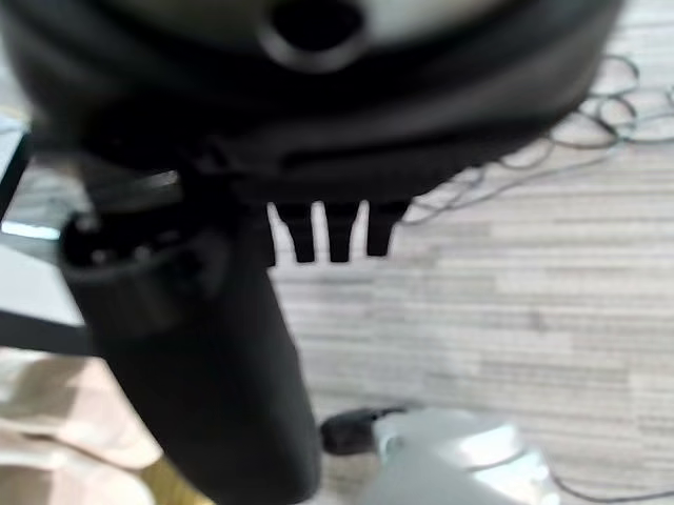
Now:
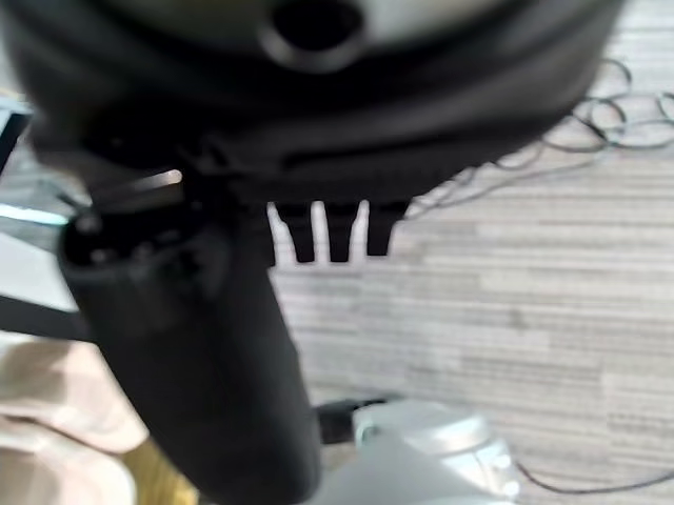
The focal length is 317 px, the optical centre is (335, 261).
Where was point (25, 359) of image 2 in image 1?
[41, 376]
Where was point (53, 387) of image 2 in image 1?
[69, 404]
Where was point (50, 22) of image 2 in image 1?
on the gripper
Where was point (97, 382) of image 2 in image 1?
[113, 396]
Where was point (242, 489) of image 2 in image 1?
on the gripper
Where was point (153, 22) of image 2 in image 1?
on the gripper
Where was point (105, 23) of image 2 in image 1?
on the gripper
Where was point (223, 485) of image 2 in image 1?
on the gripper
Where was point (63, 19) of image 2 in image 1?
on the gripper
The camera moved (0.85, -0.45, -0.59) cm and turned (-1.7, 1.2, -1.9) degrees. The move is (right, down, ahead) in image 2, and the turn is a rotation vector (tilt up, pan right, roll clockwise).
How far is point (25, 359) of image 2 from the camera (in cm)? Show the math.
Match in image 1: (41, 376)
Lens distortion: small
Without the rotation = (41, 376) rotated by (1.7, -1.2, 1.9) degrees = (28, 358)
Shift in x = 28 - 25 = 3 px, too small to triangulate
Depth ≈ 28.2 cm
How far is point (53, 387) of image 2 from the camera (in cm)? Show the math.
Match in image 1: (69, 404)
Lens distortion: small
Without the rotation = (69, 404) rotated by (1.7, -1.2, 1.9) degrees = (56, 386)
Shift in x = 56 - 53 = 3 px, too small to triangulate
Depth ≈ 28.8 cm
